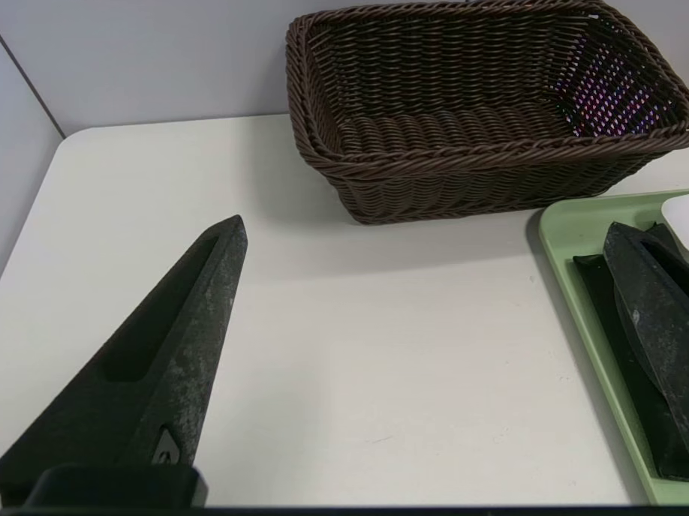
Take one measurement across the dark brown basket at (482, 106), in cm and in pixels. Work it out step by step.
Actual size: about 29.7 cm
Edges: (292, 121), (686, 88)
Size in pixels = sqrt((686 - 292)^2 + (121 - 88)^2) = 395 px
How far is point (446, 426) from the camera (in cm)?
30.6
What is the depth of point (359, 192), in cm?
35.2
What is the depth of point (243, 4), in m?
0.410
